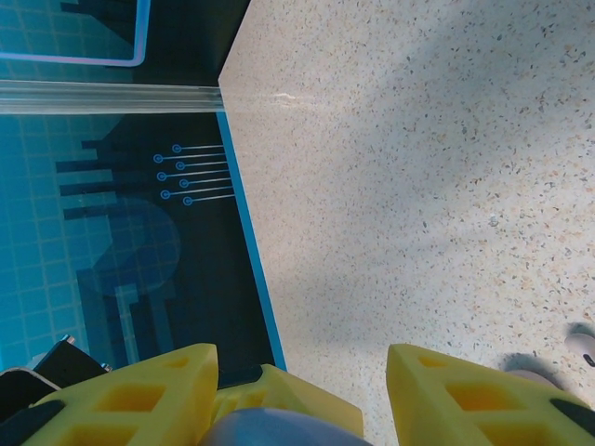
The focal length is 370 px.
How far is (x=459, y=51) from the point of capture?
0.265 m

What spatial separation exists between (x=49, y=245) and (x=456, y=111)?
63.3cm

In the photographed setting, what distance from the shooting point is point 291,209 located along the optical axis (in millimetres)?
531

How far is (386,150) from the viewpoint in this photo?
0.345 metres

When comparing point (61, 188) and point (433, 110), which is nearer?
point (433, 110)

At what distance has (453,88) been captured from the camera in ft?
0.898

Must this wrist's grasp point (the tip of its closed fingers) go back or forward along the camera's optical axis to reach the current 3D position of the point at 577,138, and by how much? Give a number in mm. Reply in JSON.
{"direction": "forward", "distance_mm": 116}

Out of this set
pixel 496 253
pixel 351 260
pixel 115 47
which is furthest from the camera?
pixel 115 47

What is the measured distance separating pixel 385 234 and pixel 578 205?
17.1cm

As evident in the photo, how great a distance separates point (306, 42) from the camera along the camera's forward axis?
43.5 centimetres

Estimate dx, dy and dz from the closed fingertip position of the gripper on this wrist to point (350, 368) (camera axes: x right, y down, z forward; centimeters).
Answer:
(6.4, 14.3, 36.2)

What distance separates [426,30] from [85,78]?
60.3cm

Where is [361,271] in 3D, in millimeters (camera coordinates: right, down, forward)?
(70, 50, 408)

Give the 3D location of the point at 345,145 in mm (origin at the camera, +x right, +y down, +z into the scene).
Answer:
(51, -89, 398)

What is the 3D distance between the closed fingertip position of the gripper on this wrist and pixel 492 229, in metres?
0.223

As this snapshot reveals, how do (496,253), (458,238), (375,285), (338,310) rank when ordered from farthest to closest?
(338,310), (375,285), (458,238), (496,253)

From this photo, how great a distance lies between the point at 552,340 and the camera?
9.34 inches

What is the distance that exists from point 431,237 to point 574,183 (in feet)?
0.382

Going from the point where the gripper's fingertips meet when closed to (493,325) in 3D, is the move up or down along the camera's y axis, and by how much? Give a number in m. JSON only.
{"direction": "down", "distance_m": 0.041}

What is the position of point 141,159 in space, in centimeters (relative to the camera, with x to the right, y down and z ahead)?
(-30.1, -12.9, 69.4)

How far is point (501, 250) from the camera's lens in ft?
0.852

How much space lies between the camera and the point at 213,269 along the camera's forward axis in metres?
0.703

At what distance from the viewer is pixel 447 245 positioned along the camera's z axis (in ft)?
0.985

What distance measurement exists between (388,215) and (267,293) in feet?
1.263

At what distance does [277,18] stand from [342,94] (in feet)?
0.598

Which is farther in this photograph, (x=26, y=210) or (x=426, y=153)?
(x=26, y=210)

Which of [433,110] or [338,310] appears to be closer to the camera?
[433,110]
